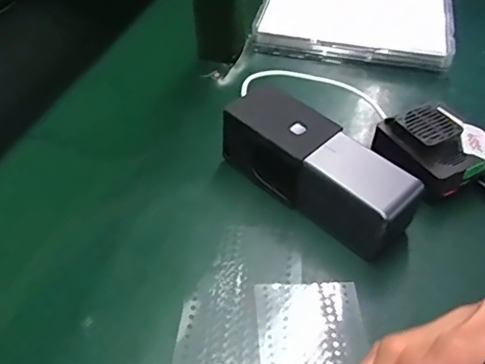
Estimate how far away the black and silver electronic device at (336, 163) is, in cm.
40.8
